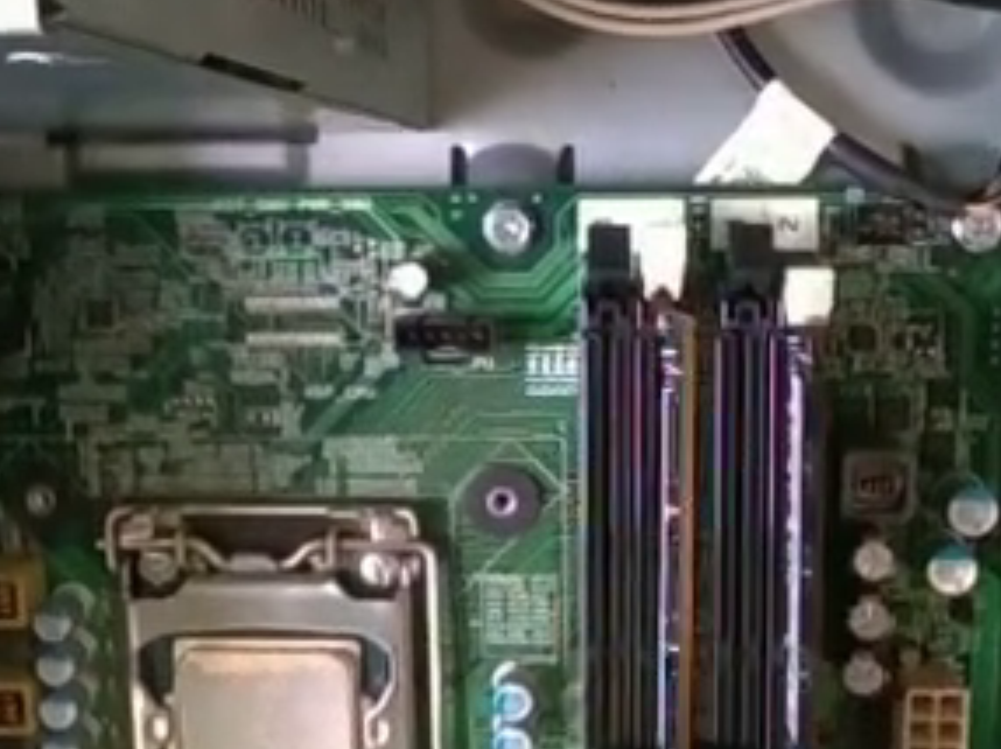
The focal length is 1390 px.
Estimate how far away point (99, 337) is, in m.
0.219
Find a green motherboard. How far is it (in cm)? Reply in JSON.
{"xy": [82, 575], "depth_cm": 22.3}
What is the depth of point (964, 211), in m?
0.208
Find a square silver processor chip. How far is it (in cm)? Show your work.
Pixel: (267, 708)
Edges: (176, 733), (362, 733)
Size in pixels = 362 − 176 = 186 px
Real size ≈ 3.0 cm
Distance = focal length × real size / size in pixels = 1390 × 3.0 / 186 = 22.4 cm
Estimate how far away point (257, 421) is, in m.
0.220
